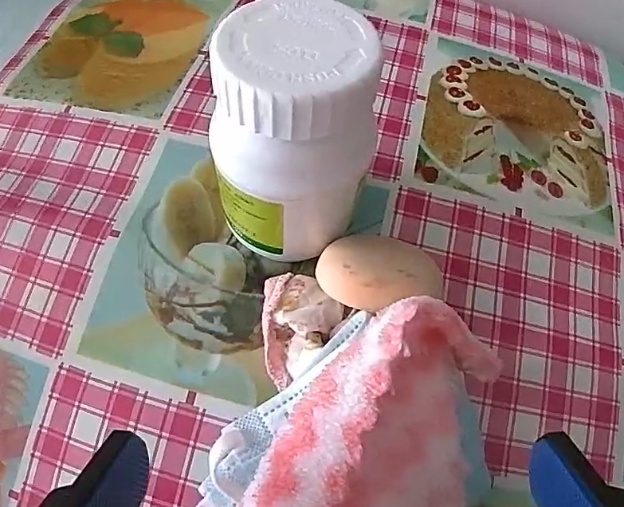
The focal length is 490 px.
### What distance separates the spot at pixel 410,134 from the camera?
About 24.4 centimetres.

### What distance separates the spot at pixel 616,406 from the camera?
About 18.2 centimetres.

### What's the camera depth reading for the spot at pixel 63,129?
About 23.7 centimetres.

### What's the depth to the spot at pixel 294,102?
About 12.4 centimetres.

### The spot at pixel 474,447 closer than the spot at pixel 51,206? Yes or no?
Yes.

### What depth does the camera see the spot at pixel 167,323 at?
About 19.5 centimetres.

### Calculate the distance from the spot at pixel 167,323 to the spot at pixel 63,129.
About 13.1 centimetres.

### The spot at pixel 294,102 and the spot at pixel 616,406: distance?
About 18.7 centimetres.

